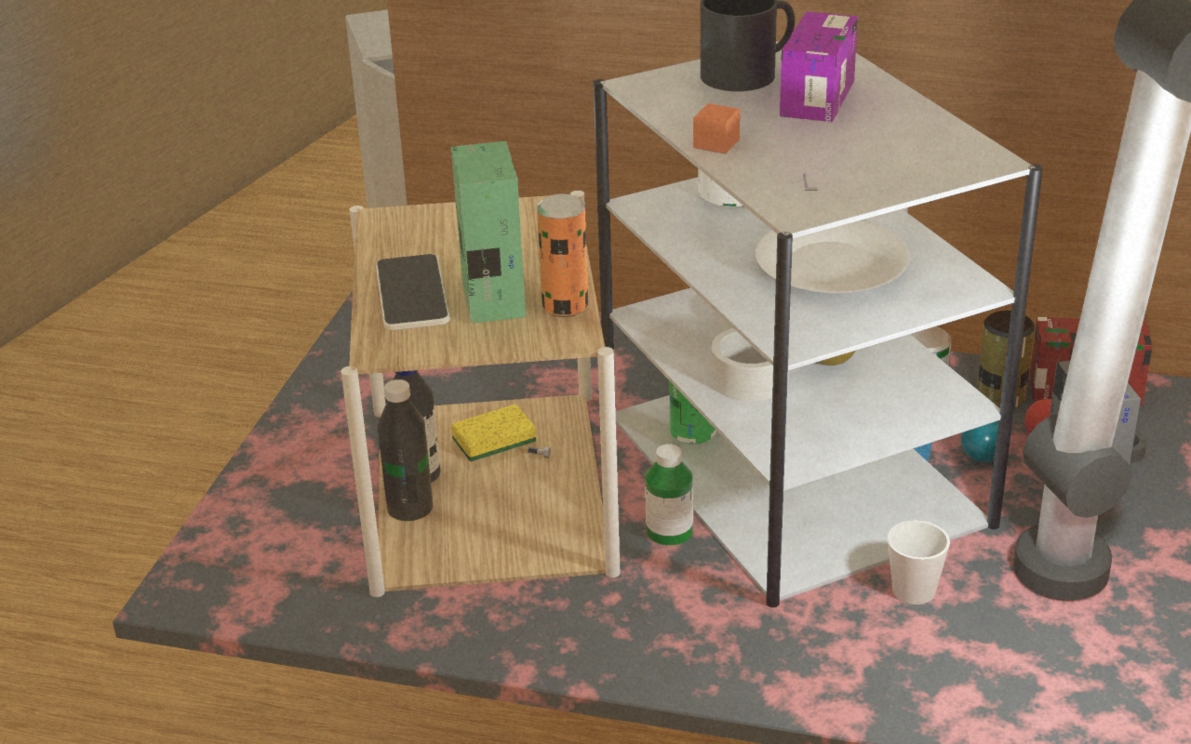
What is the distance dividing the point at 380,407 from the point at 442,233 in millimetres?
327

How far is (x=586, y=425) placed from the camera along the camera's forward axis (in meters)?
2.374

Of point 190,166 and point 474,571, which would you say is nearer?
point 474,571

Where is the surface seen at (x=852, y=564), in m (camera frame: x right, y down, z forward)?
(0.307, 0.230, 2.116)

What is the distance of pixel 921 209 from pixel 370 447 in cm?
93.1

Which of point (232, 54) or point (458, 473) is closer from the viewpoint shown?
point (458, 473)

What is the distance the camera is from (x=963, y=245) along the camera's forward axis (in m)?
2.710

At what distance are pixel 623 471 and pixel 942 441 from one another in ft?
1.384

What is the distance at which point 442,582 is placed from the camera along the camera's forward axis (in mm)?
2111

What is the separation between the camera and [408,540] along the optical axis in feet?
7.149

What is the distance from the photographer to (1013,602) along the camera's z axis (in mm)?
2060

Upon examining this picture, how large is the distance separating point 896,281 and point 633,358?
572 millimetres

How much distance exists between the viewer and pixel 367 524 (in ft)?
6.699

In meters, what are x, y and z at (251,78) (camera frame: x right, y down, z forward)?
(-0.899, -0.767, 4.633)

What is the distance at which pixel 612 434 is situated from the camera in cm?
200.5

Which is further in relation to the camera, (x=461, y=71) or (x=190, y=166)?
(x=190, y=166)

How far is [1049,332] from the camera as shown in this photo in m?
2.365
